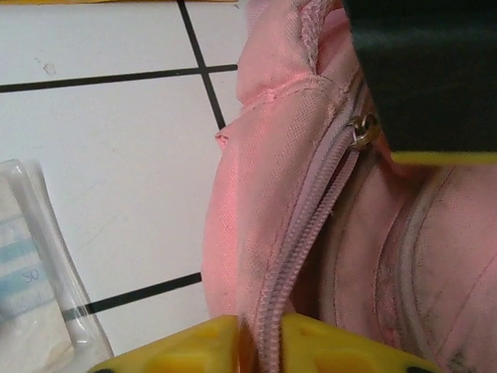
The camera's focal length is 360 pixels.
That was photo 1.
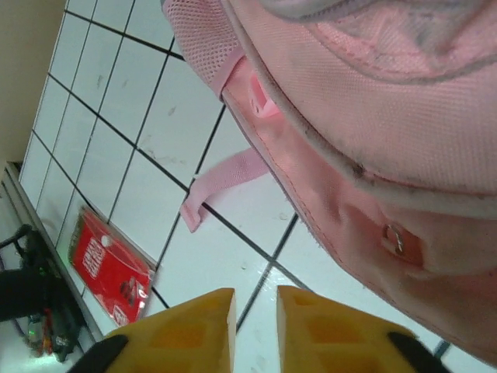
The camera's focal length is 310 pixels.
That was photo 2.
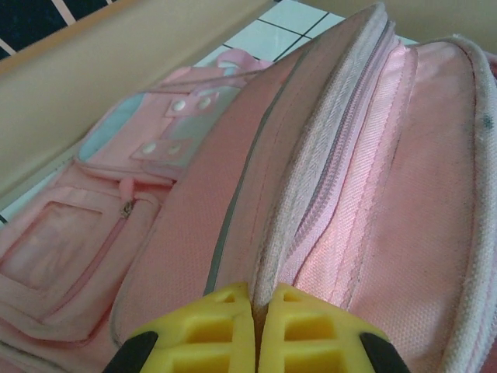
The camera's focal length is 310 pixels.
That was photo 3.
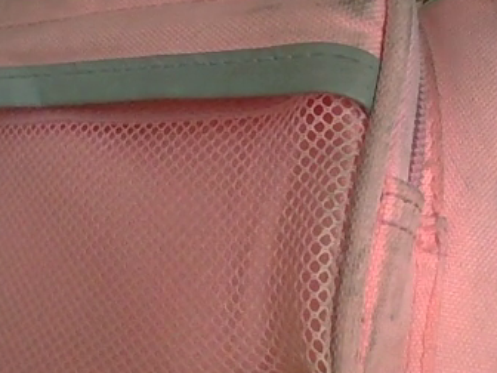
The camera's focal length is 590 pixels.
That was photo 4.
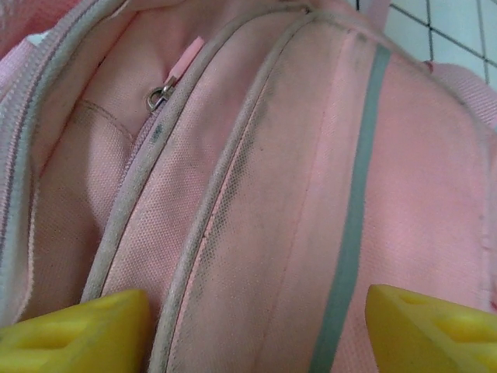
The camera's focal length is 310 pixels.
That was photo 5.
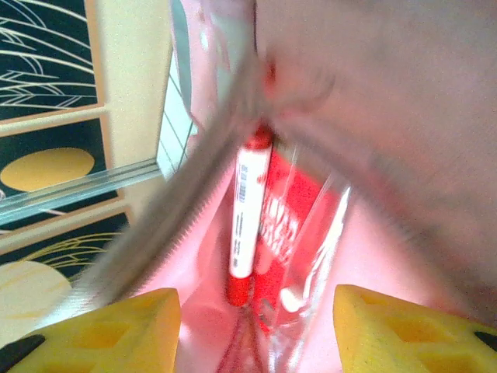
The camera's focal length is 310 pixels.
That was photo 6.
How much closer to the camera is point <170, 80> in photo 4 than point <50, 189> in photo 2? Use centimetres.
33.6 centimetres
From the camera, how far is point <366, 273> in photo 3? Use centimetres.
11.0 centimetres
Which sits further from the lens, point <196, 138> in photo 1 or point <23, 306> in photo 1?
point <196, 138> in photo 1
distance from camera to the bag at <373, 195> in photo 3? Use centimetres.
12.3 centimetres
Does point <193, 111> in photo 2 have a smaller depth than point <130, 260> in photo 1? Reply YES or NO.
NO
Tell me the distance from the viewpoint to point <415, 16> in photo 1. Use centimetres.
6.9 centimetres
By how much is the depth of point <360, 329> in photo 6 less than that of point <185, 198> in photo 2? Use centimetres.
19.6 centimetres
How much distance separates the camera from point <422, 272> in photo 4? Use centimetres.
10.7 centimetres
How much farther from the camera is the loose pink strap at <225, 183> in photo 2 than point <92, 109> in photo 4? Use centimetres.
10.9 centimetres
